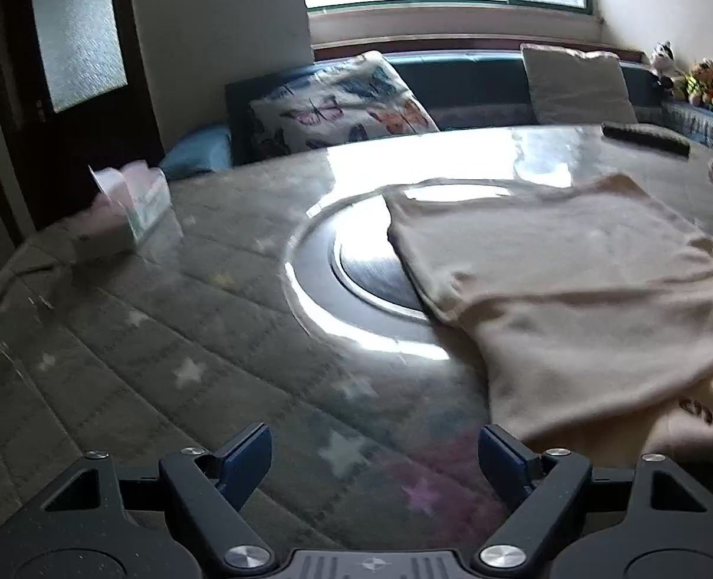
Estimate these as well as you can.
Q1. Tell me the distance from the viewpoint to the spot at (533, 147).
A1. 57.6 centimeters.

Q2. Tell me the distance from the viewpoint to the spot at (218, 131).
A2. 160.6 centimeters.

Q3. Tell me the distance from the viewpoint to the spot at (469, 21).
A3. 231.0 centimeters.

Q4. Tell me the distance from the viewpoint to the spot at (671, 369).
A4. 18.6 centimeters.

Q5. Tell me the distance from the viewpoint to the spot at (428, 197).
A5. 44.6 centimeters.

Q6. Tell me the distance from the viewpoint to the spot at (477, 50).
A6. 211.4 centimeters.

